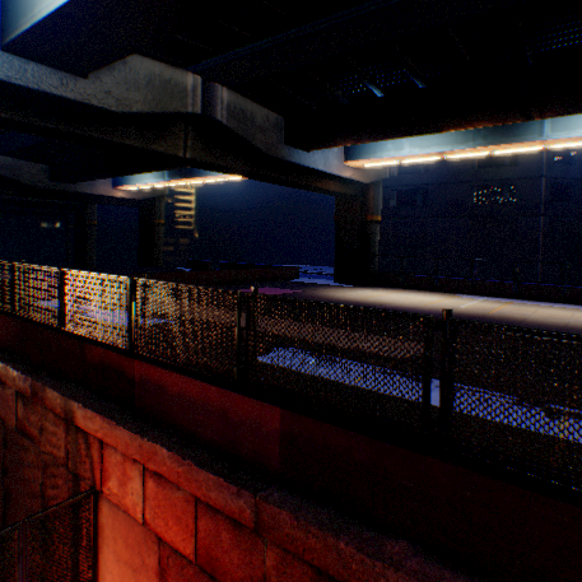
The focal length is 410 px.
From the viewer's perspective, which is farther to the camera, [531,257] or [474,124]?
[531,257]

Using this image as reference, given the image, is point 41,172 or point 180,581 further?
point 41,172

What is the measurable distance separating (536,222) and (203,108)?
27173mm

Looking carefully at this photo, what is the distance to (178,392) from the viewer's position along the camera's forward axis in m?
6.10

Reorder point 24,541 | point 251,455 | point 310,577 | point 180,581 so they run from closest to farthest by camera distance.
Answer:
point 310,577 → point 251,455 → point 180,581 → point 24,541

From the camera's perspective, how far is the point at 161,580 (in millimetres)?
6385

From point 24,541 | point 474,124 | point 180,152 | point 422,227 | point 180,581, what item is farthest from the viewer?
point 422,227

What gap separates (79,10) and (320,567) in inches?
429

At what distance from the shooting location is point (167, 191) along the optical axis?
44.3m

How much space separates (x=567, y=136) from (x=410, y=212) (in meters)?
20.9

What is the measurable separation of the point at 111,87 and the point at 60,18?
3882 millimetres

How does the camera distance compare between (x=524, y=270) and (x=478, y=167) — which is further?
(x=478, y=167)

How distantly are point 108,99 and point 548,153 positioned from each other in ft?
103

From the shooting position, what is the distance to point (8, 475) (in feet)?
33.2

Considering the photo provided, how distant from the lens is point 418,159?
21500 millimetres

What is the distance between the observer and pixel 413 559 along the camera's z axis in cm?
373

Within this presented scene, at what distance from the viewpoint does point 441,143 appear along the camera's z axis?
19581mm

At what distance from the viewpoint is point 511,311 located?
1802 centimetres

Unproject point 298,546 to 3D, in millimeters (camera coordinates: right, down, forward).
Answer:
(98, 2545, 4345)

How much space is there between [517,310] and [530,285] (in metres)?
4.76

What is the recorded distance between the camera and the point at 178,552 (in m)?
6.02

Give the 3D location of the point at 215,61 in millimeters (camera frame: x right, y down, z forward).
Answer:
(-3151, -9775, 16750)

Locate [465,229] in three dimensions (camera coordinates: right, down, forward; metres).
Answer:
(15.19, -5.42, 33.98)
